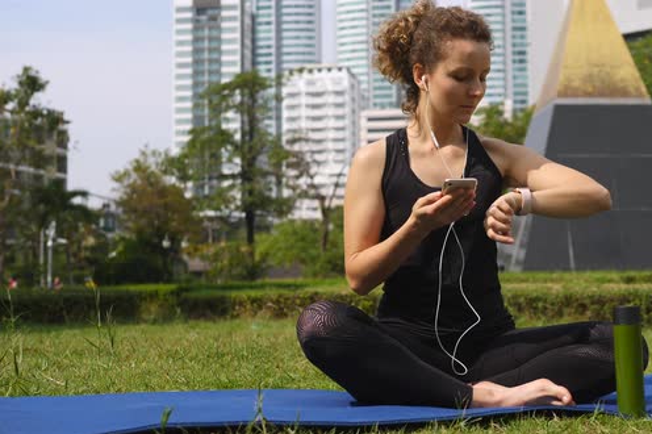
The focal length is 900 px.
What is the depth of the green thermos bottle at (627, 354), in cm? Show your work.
Endpoints: (627, 305), (632, 417)
Physical size ≈ 34.9 cm
Apparent size = √((632 − 627)² + (417 − 305)²) = 112 px
Distance from the camera = focal length × physical size ÷ apparent size = 900 × 34.9 ÷ 112 = 280.4 cm
